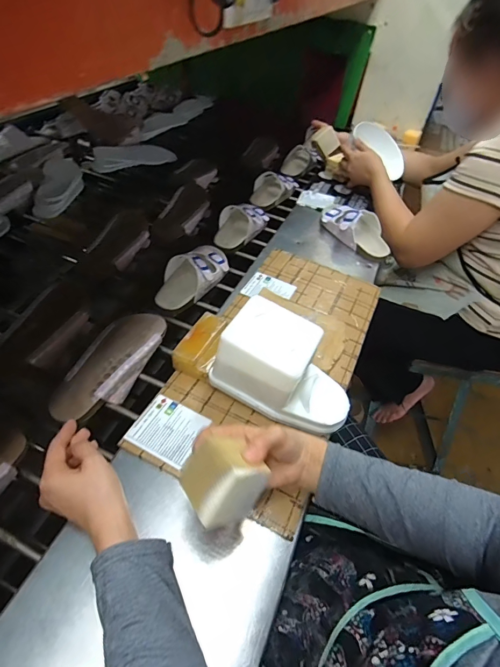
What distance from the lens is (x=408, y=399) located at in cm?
118.7

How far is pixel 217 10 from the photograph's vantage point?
0.986ft

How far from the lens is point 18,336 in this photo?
567mm

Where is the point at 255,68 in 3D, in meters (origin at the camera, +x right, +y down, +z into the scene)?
(0.020, -1.015, 1.407)

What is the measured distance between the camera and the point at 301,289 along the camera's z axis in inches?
27.51

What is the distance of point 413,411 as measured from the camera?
1396 mm

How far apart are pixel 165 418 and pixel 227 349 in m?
0.131

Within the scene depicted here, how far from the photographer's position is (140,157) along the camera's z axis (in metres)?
1.078

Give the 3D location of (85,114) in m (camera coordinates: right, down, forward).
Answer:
(-0.470, -0.625, 1.046)

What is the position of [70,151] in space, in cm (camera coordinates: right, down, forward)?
(-50.3, -50.9, 102.5)

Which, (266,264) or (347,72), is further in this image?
(347,72)

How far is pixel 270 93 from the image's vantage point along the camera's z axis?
146.8 centimetres

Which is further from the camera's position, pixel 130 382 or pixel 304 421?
pixel 130 382

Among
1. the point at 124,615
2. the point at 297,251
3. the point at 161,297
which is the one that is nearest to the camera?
the point at 124,615

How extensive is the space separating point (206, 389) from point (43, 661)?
0.311m

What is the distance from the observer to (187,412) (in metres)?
0.492

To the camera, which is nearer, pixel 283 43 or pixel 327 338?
pixel 327 338

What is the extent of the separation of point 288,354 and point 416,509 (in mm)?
207

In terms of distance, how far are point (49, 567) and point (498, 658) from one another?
380 millimetres

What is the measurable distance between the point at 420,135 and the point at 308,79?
0.469 m

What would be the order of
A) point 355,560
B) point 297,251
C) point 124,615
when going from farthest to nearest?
point 297,251
point 355,560
point 124,615

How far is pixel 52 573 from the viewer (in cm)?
36.4

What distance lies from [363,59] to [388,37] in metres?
0.094
